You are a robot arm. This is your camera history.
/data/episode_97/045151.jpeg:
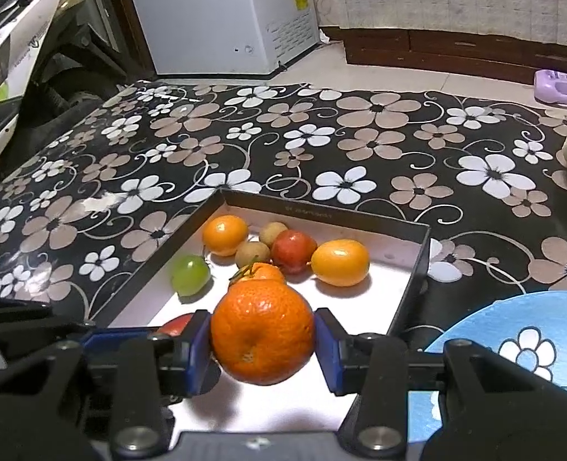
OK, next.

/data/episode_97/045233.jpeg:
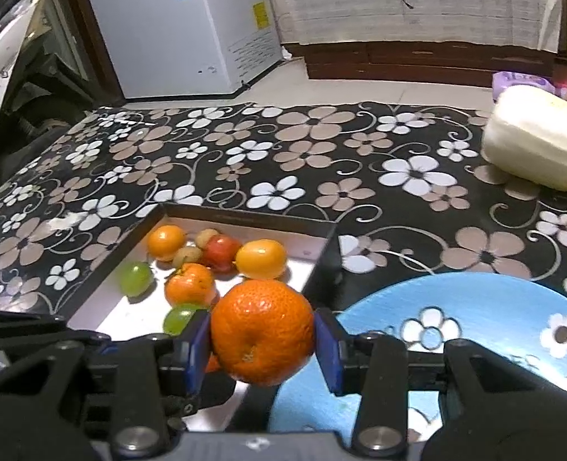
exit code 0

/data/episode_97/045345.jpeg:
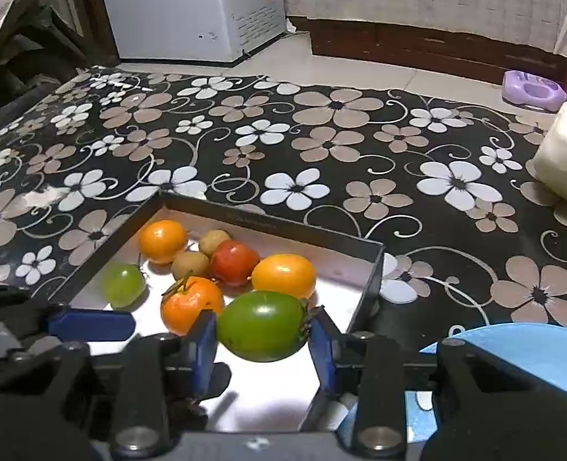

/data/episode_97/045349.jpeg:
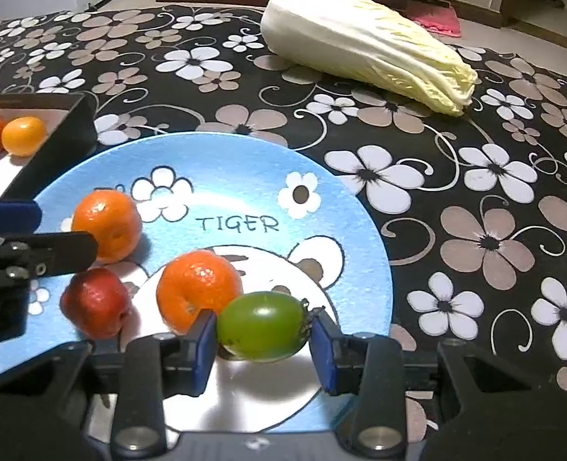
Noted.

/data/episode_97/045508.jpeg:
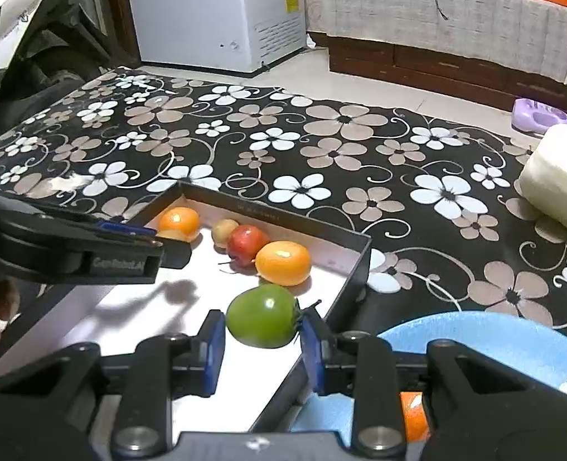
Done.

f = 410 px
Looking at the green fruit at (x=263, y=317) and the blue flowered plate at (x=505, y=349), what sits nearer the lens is the green fruit.
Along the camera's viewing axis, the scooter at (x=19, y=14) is thirty-five inches out.
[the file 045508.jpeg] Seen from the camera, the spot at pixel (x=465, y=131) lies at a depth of eighteen inches.
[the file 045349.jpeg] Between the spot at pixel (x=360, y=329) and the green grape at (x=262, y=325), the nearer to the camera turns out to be the green grape at (x=262, y=325).
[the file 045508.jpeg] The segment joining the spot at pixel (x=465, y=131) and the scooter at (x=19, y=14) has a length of forty-six inches.
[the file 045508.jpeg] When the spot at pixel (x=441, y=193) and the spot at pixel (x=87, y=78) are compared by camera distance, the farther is the spot at pixel (x=87, y=78).
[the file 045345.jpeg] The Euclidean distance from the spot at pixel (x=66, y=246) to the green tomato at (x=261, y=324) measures eleven inches.
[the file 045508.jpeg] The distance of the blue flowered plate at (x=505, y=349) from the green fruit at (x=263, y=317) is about seven inches.
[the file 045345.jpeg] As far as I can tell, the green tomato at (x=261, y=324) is five inches from the camera.
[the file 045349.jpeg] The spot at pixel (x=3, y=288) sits four inches from the camera.
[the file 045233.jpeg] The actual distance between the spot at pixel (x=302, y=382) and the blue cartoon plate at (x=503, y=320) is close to five inches.
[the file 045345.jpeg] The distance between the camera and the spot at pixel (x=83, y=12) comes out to seventy-five inches.
